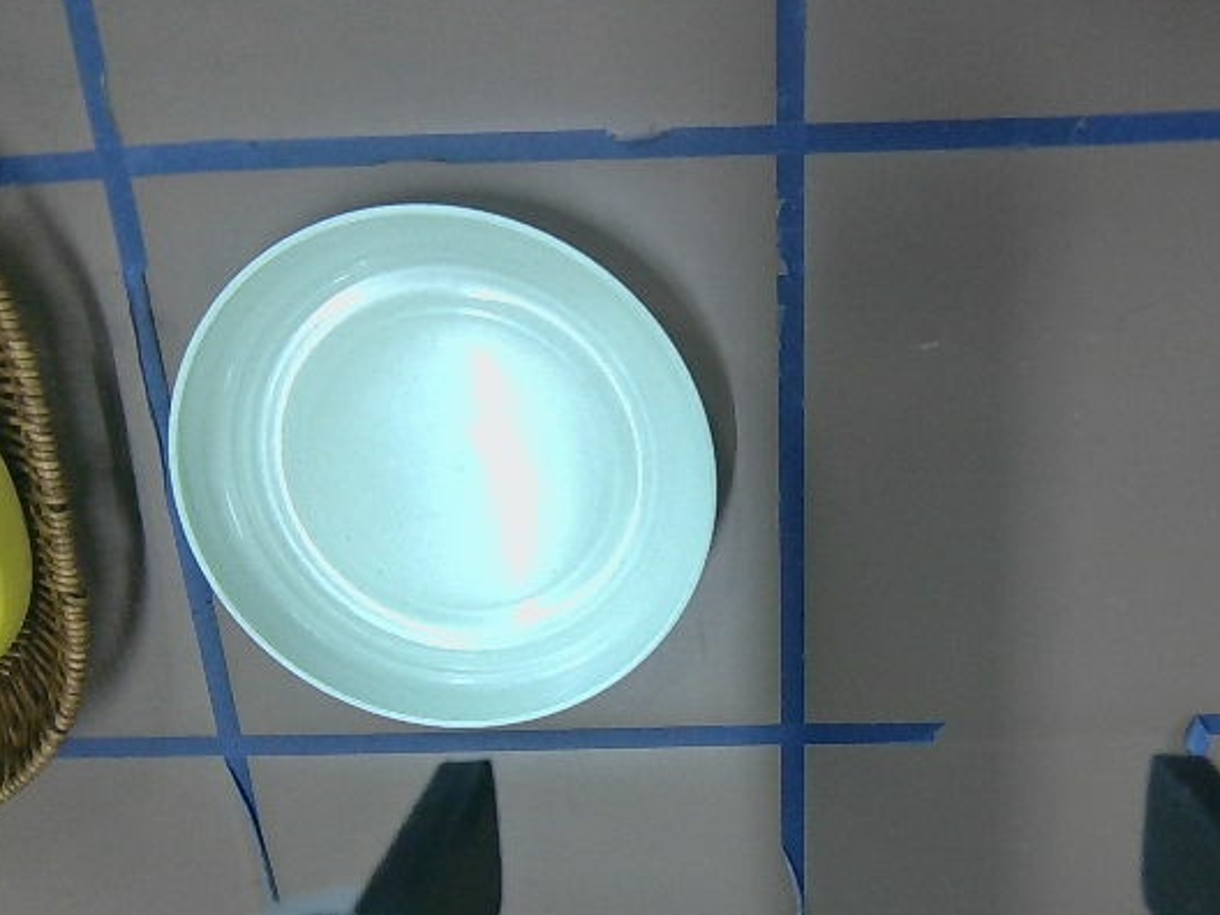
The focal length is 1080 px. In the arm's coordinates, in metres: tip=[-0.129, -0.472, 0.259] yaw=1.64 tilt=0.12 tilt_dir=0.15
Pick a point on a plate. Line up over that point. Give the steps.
Plate: pixel (442, 472)
Going straight down, the gripper lands at: (779, 403)
Gap right in the image ≈ -0.128 m
Gap up in the image ≈ -0.023 m
Image right, in the arm's axes = (cos(yaw), sin(yaw)) = (cos(1.64), sin(1.64)) = (-0.069, 0.998)
Image up, in the arm's axes = (-sin(yaw), cos(yaw)) = (-0.998, -0.069)
Move = gap right × image right + gap up × image up = -0.128 × (-0.069, 0.998) + (-0.023) × (-0.998, -0.069) = (0.032, -0.126) m
New position = tip + move = (-0.129, -0.472) + (0.032, -0.126) = (-0.097, -0.598) m
Distance to move = √(0.032² + (-0.126)²) = 0.130 m
Lined up before the move (within 0.02 m)? 0.130 ≥ 0.02, so no
